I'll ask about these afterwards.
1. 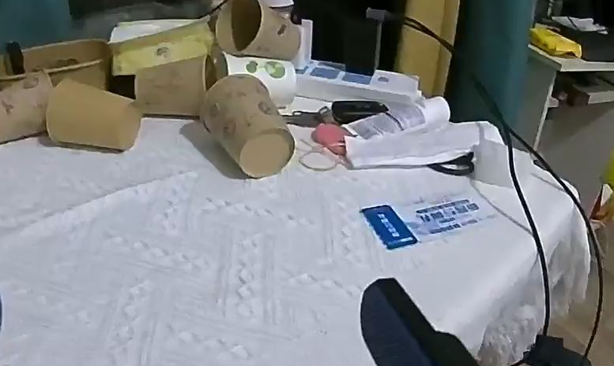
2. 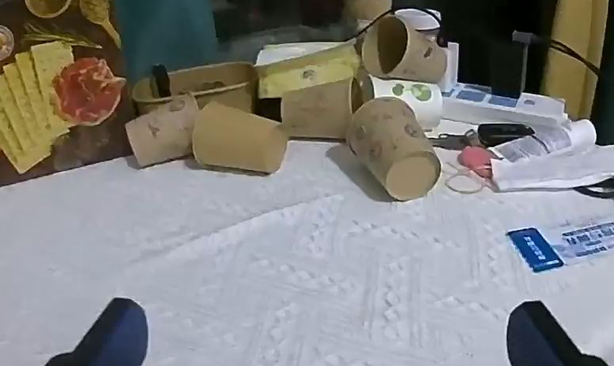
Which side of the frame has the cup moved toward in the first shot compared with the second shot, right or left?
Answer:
left
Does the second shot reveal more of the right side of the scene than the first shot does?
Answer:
no
